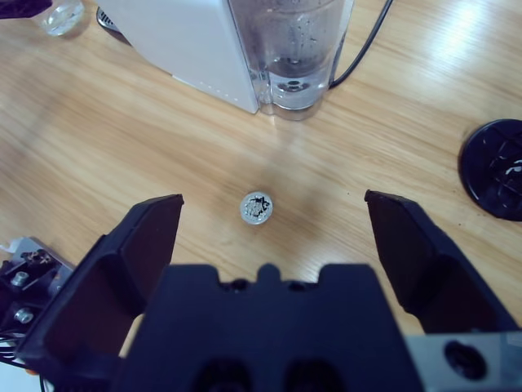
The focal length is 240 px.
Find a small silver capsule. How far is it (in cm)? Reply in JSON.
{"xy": [255, 208], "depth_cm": 25.6}
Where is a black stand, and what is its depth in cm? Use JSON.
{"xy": [494, 168], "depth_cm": 24.7}
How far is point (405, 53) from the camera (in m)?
0.284
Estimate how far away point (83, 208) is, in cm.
30.3
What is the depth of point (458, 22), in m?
0.281
